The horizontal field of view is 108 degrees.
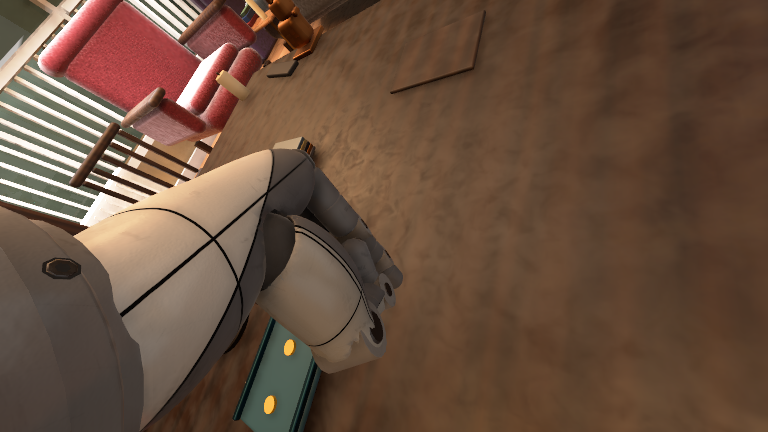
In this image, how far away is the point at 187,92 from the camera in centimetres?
253.1

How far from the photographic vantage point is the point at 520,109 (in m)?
0.357

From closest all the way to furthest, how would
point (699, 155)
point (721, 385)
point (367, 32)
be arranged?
1. point (721, 385)
2. point (699, 155)
3. point (367, 32)

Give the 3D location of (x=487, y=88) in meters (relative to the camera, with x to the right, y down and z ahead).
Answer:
(0.149, -0.183, 0.403)

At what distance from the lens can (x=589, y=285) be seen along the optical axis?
24.4 centimetres

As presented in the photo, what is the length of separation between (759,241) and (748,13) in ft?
0.748

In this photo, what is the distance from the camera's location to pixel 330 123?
0.613 metres

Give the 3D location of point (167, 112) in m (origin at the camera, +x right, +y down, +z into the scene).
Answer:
(-1.619, -0.774, 2.096)

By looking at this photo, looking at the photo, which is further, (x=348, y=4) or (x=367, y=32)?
(x=348, y=4)

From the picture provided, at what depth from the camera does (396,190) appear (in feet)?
1.376

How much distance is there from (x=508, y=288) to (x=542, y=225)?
73mm

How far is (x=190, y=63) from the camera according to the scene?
113.09 inches

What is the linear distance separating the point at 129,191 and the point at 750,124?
3.746 metres

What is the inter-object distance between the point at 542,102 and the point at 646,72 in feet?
0.311

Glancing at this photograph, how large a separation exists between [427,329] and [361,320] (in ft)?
0.759

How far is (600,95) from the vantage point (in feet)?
1.009

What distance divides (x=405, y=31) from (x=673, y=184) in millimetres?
549

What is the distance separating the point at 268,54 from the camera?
3966mm

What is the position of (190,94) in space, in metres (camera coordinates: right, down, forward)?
(-1.660, -1.042, 2.404)

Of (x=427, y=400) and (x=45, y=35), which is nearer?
(x=427, y=400)

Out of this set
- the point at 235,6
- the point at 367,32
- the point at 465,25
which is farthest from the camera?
the point at 235,6

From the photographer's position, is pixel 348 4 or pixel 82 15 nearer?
pixel 82 15

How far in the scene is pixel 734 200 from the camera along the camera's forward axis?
21.6 centimetres
